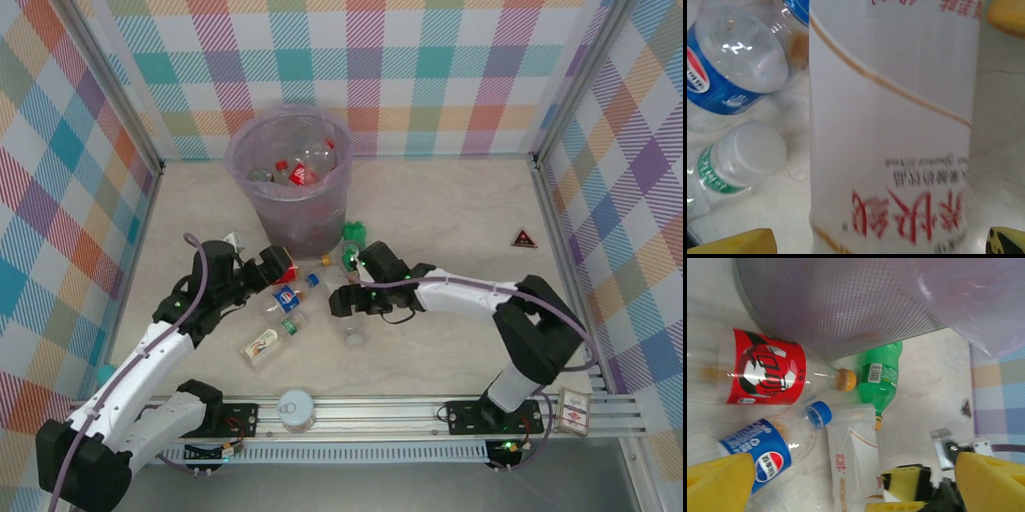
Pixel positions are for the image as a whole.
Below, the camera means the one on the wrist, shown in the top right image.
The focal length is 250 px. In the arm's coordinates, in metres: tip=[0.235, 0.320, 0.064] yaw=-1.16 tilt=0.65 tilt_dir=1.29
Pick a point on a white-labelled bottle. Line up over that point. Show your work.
White-labelled bottle: pixel (892, 152)
Going straight down, the gripper lands at: (880, 241)
Gap right in the image ≈ 0.013 m
Gap up in the image ≈ 0.034 m
Image right, in the arm's axes = (cos(yaw), sin(yaw)) = (cos(-1.16), sin(-1.16)) = (0.399, -0.917)
Image up, in the arm's axes = (-sin(yaw), cos(yaw)) = (0.917, 0.399)
Move = gap right · image right + gap up · image up = 0.013 · (0.399, -0.917) + 0.034 · (0.917, 0.399) = (0.036, 0.002) m
Target = tip + move = (0.235, 0.320) + (0.036, 0.002) = (0.271, 0.322) m
Length of the move = √(0.036² + 0.002²) = 0.036 m
Lined up before the move (within 0.02 m)? 0.036 ≥ 0.02, so no
